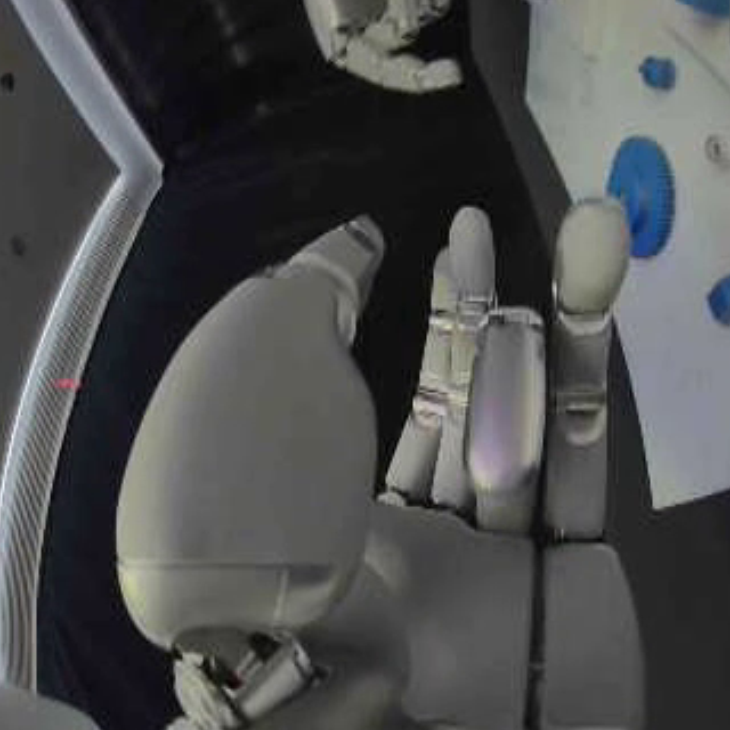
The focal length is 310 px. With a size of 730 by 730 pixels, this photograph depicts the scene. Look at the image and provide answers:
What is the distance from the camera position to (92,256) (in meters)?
1.135

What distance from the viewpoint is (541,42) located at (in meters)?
0.219

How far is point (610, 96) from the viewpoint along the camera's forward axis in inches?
5.59

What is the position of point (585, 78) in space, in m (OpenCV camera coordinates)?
(0.179, -0.179, 0.165)

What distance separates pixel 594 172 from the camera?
0.193 meters

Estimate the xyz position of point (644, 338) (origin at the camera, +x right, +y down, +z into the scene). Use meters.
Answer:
(0.192, -0.009, 0.160)

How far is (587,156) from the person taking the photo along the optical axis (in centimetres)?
19.9

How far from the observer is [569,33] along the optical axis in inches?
6.23

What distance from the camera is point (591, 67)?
5.95 inches

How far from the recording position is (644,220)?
4.87 inches

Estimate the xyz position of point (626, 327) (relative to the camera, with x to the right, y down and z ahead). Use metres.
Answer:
(0.197, -0.018, 0.184)

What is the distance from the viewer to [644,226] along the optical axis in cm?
12.5
